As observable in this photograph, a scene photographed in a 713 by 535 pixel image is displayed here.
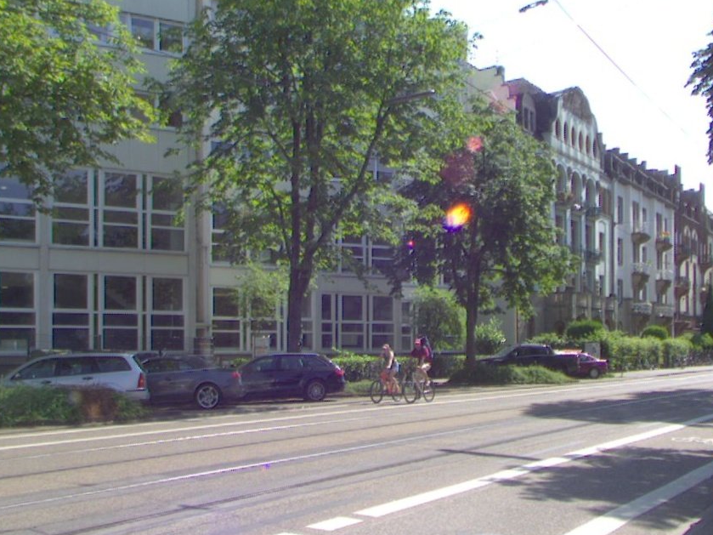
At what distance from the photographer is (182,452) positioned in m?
11.3

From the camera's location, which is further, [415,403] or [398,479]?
[415,403]

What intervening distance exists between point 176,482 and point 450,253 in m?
26.9

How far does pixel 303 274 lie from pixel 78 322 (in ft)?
30.0

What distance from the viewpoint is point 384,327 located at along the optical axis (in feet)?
145

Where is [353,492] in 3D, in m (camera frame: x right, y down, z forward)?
(-0.02, 2.15, 8.20)

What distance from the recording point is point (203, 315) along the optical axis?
3658cm

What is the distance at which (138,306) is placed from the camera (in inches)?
1230

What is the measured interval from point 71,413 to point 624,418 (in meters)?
11.6

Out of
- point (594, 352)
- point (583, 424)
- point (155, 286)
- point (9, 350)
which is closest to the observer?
point (583, 424)

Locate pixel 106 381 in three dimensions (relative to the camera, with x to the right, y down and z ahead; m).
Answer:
(-5.75, 2.51, 18.86)

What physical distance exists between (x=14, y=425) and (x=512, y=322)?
141 feet

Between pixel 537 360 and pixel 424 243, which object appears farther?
pixel 537 360

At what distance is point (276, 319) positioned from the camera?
38.1m

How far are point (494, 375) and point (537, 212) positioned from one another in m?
8.06

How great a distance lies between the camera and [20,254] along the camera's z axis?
2928 cm

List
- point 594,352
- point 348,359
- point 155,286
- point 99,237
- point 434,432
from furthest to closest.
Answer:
point 594,352 > point 348,359 > point 155,286 > point 99,237 > point 434,432

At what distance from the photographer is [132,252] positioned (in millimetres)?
31264

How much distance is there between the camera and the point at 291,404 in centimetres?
2211

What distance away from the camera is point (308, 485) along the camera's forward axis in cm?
871

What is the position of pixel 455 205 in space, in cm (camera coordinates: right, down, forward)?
(403, -240, 3476)

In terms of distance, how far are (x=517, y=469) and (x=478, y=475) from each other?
69cm

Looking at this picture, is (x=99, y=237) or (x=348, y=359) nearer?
(x=99, y=237)
